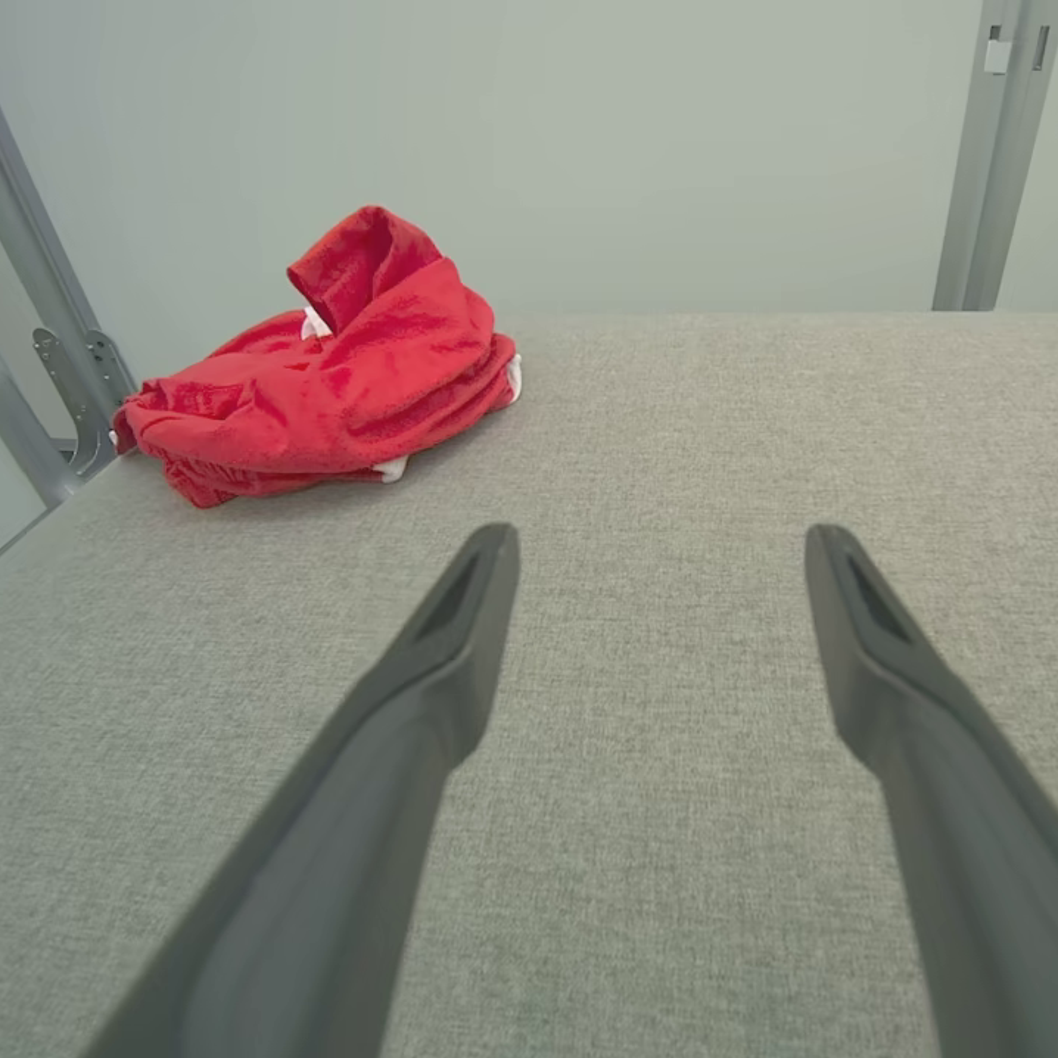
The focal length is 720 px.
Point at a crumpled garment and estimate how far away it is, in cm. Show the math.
Position in the image: (329, 375)
Endpoints: (192, 504), (462, 283)
Apparent size = √((462 − 192)² + (504 − 283)²) = 349 px
Physical size ≈ 14.6 cm
Depth = focal length × physical size ÷ apparent size = 720 × 14.6 ÷ 349 = 30.1 cm
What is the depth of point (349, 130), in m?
0.627
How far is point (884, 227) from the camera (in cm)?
67.0
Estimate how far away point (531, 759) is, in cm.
19.6
